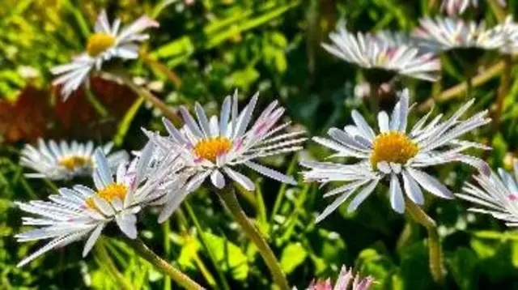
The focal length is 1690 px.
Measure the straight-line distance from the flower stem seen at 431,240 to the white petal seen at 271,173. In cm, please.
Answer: About 2.8 centimetres.
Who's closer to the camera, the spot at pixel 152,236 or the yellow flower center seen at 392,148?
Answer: The yellow flower center seen at 392,148 is nearer the lens.
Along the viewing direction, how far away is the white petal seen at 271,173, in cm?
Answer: 20.3 centimetres, roughly.
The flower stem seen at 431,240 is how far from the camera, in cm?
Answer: Roughly 21.9 centimetres from the viewpoint.
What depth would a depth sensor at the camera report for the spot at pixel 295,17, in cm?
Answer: Close to 32.3 centimetres.
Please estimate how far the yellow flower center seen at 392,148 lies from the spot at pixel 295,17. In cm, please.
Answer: 11.6 centimetres
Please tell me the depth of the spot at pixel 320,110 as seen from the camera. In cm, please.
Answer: The depth is 29.7 centimetres.
